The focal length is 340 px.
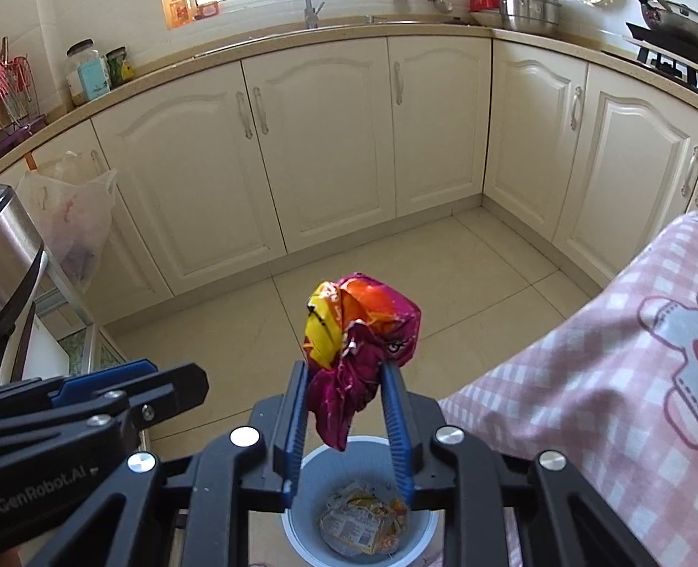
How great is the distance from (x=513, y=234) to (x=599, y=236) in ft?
1.408

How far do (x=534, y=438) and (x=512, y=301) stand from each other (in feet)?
3.186

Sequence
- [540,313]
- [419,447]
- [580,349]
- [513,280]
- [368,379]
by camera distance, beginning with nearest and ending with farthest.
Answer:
[419,447] < [368,379] < [580,349] < [540,313] < [513,280]

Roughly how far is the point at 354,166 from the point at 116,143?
0.735 metres

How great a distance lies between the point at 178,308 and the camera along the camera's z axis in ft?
3.741

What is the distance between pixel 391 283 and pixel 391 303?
1.037 metres

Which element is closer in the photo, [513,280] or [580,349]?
[580,349]

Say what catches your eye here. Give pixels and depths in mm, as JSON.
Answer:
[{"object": "hanging plastic bag", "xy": [71, 224], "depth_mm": 663}, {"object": "crumpled wrapper", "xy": [358, 523], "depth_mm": 557}]

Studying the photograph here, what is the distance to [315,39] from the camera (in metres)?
0.756

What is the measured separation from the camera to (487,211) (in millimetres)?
1411

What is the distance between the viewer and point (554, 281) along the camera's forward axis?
108.3 cm

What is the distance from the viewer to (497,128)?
1139 mm

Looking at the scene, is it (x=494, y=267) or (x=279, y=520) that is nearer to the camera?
(x=279, y=520)

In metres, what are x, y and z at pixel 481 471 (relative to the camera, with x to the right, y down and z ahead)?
(0.030, 0.042, 0.065)

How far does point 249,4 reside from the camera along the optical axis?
1033 millimetres

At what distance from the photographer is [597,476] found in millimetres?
109

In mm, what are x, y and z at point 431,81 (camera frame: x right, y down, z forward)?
(275, -663, 966)

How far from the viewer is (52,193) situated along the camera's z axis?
0.605 metres
